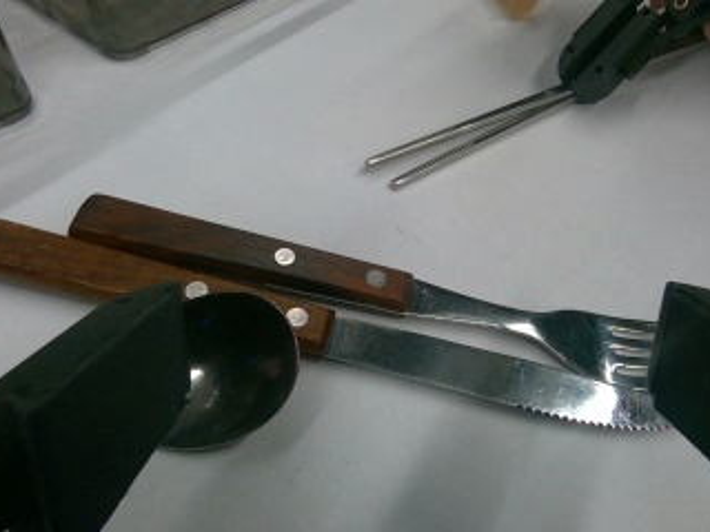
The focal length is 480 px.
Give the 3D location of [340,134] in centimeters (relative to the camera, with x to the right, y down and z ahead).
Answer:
(-0.5, -5.1, 18.6)

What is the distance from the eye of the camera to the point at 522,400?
0.128 meters

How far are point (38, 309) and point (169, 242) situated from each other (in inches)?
1.49

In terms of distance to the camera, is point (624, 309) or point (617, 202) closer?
point (624, 309)

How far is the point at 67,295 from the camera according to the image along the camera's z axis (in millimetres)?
133

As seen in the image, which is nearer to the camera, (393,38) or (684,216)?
(684,216)

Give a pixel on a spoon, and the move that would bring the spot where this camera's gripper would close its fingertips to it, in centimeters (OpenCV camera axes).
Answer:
(229, 366), offset (-4.4, 1.8, 0.3)

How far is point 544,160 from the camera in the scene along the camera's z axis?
192 mm

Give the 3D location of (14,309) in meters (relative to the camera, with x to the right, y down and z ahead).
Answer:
(-0.090, 0.011, 0.130)

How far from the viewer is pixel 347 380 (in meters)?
0.129

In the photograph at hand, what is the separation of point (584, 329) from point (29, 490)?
0.453ft

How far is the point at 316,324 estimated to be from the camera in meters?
0.126

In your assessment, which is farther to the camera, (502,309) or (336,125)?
(336,125)

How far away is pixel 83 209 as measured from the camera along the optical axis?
0.138m

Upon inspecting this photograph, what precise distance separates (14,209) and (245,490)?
0.361 feet

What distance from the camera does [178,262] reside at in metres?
0.135

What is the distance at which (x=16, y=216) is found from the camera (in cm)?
14.6
